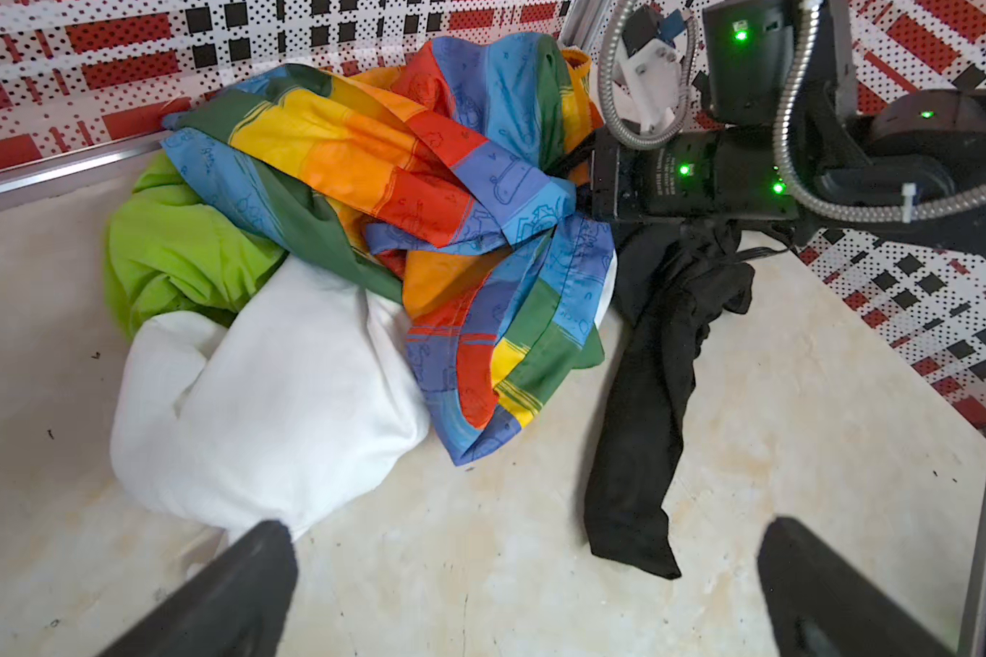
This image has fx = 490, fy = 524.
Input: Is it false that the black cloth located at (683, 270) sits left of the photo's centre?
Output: yes
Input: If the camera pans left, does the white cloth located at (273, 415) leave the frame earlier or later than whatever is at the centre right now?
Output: later
